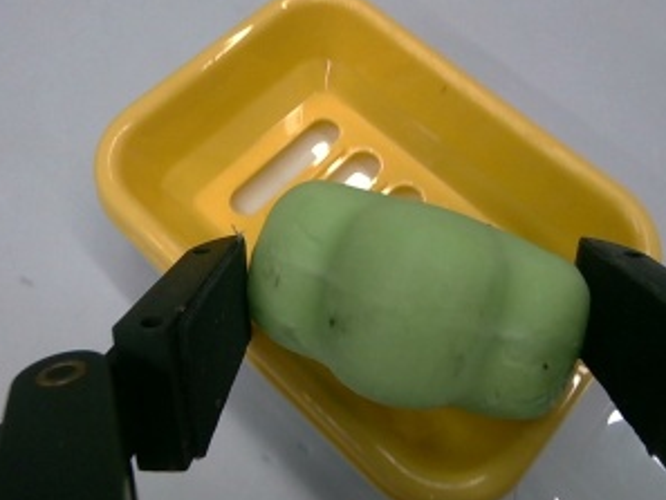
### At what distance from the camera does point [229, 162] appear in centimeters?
about 15.3 cm

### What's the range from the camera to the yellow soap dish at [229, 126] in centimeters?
about 15.1 cm

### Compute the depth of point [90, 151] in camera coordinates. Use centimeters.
about 16.9 cm

